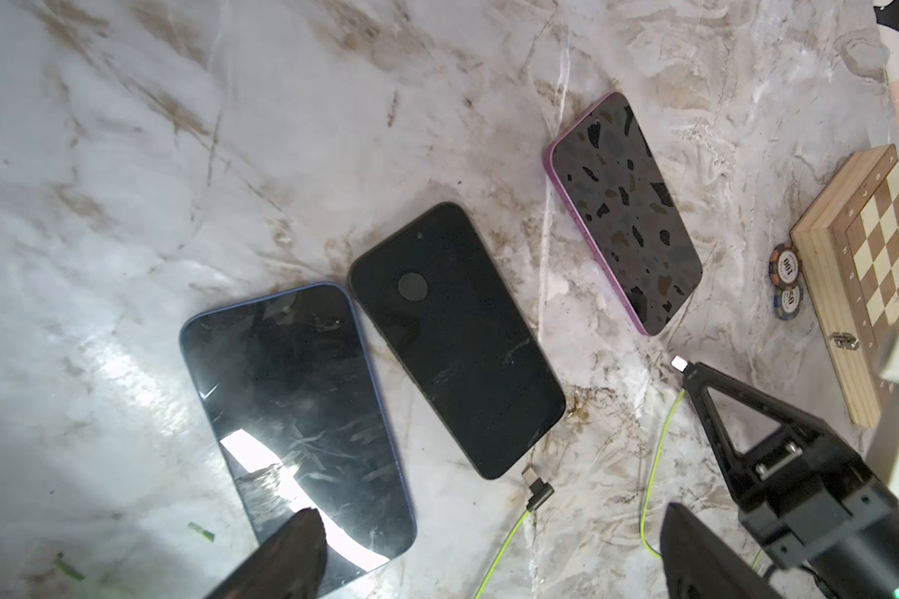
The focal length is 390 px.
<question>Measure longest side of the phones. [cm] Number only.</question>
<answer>14.4</answer>
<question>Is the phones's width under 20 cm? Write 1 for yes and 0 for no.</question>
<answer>1</answer>
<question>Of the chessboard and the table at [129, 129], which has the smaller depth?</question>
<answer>table</answer>
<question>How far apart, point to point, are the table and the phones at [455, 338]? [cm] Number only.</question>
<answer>16.1</answer>
